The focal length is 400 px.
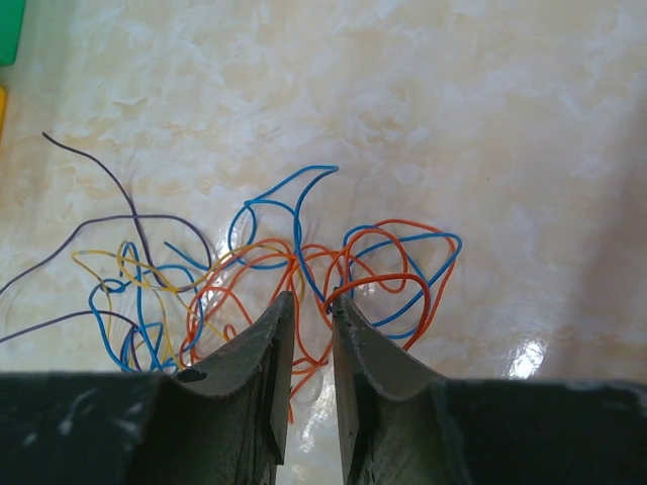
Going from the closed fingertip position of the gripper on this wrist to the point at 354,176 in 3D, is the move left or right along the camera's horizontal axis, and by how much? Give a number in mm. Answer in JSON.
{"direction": "right", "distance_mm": 21}

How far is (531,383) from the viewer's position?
1.34 inches

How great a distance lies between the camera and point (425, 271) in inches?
8.17

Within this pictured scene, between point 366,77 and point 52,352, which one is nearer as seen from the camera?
point 366,77

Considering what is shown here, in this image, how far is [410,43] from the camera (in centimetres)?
22.4

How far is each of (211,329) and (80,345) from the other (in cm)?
9.6

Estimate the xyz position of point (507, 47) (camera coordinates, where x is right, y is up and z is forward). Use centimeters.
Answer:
(9.9, 10.6, 21.0)

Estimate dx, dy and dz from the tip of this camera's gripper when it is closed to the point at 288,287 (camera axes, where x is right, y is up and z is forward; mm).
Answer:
(-16, -3, 76)

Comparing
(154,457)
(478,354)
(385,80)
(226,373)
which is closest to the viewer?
(154,457)

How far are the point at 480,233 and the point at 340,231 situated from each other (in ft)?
0.242

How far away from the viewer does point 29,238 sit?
0.277m

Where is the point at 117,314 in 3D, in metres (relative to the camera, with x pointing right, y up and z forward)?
(-0.131, -0.044, 0.251)

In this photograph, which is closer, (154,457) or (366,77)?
(154,457)

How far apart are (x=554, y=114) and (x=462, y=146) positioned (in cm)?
4.7

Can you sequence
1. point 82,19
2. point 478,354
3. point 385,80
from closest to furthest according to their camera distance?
point 478,354
point 385,80
point 82,19

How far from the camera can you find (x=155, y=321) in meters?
0.244

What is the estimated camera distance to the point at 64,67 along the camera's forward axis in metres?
0.287

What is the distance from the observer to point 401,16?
22.7cm

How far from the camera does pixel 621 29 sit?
0.197 m

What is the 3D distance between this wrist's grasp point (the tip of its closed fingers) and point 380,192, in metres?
0.092

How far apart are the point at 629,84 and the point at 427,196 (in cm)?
11.1

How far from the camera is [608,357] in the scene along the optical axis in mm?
182

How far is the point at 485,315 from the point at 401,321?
0.042 m

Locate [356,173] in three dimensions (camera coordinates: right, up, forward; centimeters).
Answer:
(1.8, 4.1, 22.3)

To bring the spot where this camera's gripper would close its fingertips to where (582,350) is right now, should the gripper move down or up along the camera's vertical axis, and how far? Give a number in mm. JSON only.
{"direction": "down", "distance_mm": 29}

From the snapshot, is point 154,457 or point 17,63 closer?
point 154,457

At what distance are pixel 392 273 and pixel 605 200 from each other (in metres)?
0.108
